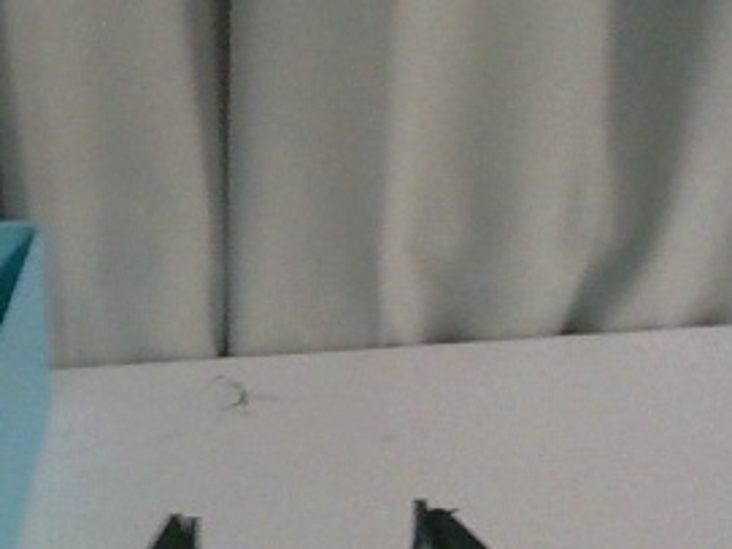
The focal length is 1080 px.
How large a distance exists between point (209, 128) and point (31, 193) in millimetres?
95

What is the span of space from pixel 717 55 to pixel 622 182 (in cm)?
8.1

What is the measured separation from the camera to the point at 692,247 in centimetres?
61.5

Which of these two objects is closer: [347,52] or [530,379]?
[347,52]

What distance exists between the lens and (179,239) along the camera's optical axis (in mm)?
561

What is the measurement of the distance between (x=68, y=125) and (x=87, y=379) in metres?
0.152

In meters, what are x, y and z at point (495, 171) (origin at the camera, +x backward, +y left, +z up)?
(-0.570, -0.064, 0.052)

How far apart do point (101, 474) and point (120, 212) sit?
0.437 ft

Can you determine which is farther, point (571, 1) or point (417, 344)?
point (417, 344)

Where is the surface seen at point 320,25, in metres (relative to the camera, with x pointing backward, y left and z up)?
(-0.492, 0.022, 0.112)

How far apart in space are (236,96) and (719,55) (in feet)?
0.747

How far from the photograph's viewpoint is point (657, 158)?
22.78 inches

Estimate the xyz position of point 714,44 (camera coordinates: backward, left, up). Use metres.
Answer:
(-0.537, -0.159, 0.107)

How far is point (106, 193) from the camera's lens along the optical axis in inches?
20.99

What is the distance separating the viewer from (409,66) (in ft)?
1.684

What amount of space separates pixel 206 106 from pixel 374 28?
3.56 inches

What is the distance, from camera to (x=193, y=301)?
587 millimetres

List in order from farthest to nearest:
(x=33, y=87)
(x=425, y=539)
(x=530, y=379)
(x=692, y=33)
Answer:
(x=530, y=379), (x=692, y=33), (x=33, y=87), (x=425, y=539)

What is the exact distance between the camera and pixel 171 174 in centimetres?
53.8

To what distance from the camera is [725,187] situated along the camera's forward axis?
0.591 m

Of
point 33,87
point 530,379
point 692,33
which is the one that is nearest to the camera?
point 33,87

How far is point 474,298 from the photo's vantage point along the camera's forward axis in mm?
619

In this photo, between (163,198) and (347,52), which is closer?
(347,52)
